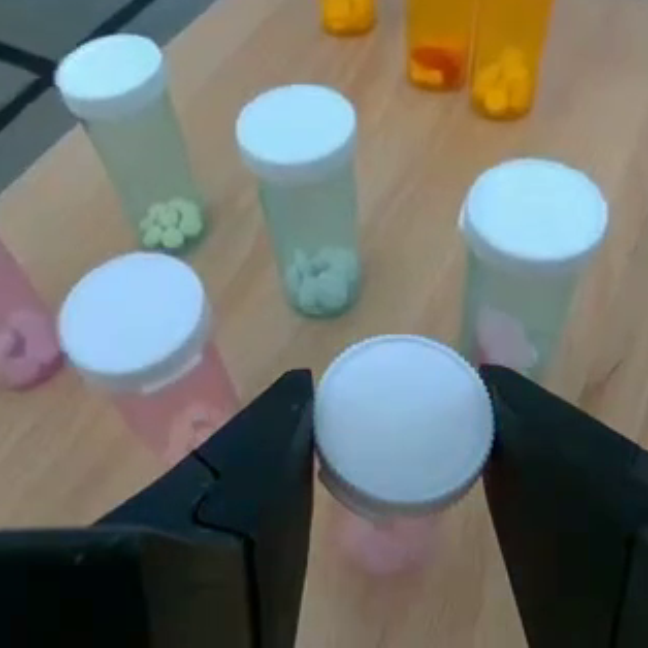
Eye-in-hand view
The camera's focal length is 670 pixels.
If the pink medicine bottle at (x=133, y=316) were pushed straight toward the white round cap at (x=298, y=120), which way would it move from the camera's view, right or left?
right

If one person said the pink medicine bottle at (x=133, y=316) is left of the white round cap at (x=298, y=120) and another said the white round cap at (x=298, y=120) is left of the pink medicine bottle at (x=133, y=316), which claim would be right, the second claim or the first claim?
the first claim

